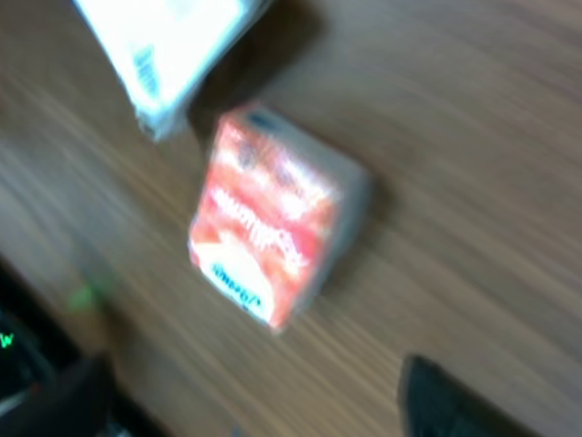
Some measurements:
Need to know if the surface at [185, 100] is further from the camera than the surface at [221, 428].
Answer:
no
How far does the camera sit from the surface at [537, 289]?
Answer:
about 14.6 cm
Tell me: the surface at [221, 160] or the surface at [574, 226], which is nearer the camera?
Answer:
the surface at [574, 226]
How far are the surface at [221, 160] and the surface at [452, 205] from each other?
Answer:
about 8.2 cm
Find the distance between the surface at [452, 205] and the camera.
Answer:
about 14.9 cm
